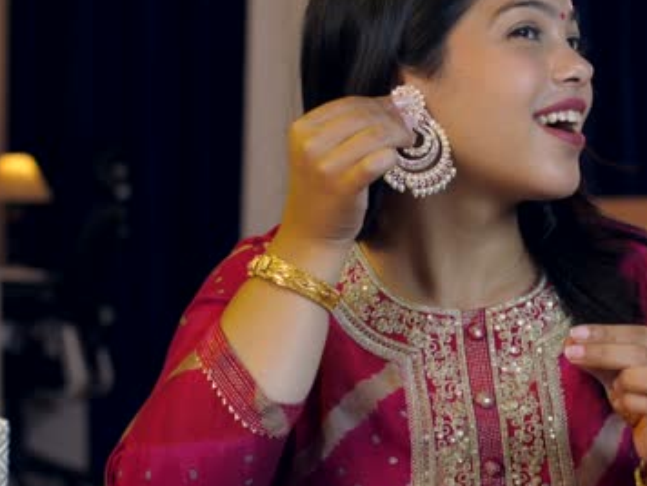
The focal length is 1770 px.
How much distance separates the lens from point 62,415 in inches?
249

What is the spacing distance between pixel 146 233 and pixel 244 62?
694 mm

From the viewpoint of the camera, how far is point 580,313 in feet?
4.68

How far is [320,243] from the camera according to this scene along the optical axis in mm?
1224

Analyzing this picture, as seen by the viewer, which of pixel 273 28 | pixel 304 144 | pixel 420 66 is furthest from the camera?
pixel 273 28

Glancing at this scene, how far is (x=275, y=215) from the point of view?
604cm

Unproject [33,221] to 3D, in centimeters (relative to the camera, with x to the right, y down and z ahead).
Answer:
(-101, -8, 630)

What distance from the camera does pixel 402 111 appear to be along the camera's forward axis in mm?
1338

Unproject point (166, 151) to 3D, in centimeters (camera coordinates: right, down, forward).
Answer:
(-55, -32, 633)

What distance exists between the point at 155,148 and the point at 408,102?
5.01 metres

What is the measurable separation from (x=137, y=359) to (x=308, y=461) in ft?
16.2

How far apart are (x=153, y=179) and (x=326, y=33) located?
190 inches

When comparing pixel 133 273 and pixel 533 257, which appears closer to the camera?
pixel 533 257

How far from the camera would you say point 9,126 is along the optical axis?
648 cm

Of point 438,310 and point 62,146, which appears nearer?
point 438,310

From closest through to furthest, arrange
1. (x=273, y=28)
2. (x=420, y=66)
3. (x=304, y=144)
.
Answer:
(x=304, y=144)
(x=420, y=66)
(x=273, y=28)

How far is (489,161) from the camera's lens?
1372 millimetres

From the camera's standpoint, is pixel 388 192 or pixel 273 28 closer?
pixel 388 192

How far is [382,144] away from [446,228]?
28 centimetres

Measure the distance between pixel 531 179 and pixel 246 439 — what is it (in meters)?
0.30

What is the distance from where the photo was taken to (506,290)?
1466 millimetres

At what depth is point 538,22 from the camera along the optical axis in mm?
1422

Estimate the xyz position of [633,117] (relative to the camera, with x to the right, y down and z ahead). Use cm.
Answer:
(108, -44, 616)
